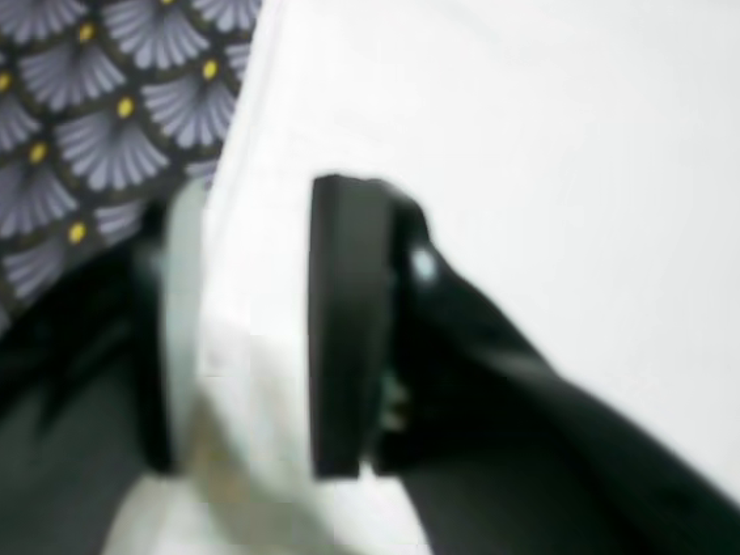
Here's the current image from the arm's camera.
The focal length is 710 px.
depth to the plain white cloth at pixel (658,118):
22 centimeters
the spot at (607,292) observed depth:
20 centimeters
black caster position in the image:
no black caster visible
